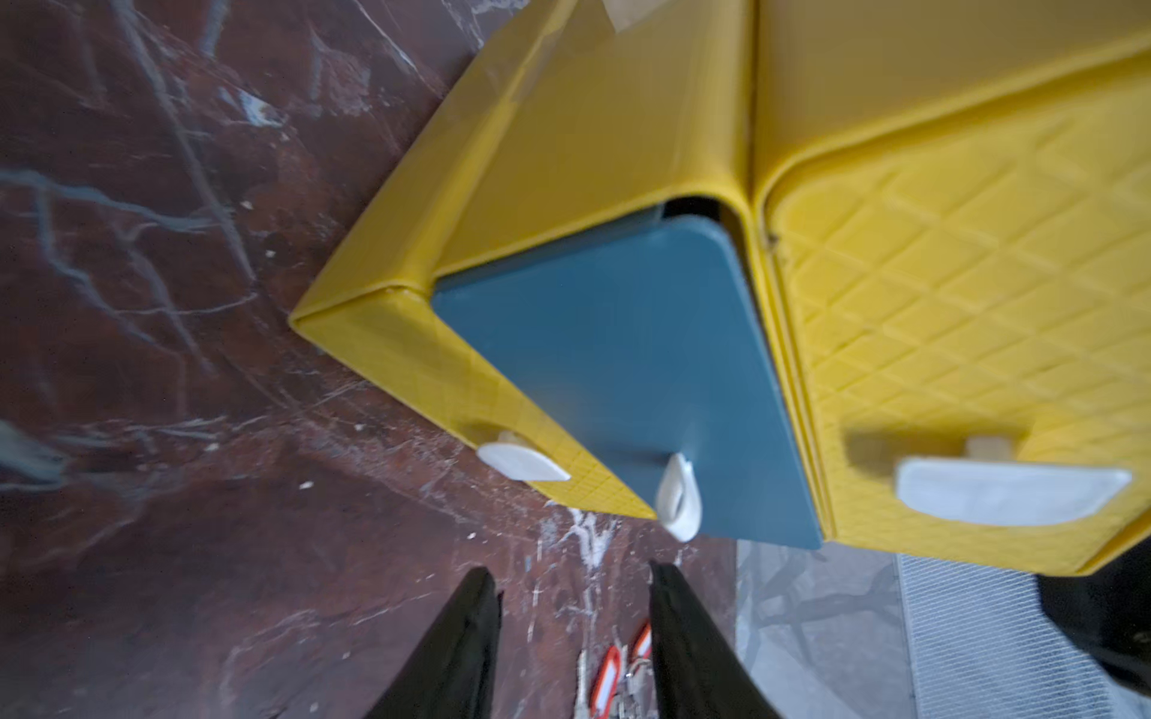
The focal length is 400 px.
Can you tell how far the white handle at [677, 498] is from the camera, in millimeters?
Approximately 127 mm.
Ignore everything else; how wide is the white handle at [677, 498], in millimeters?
Approximately 15 mm.
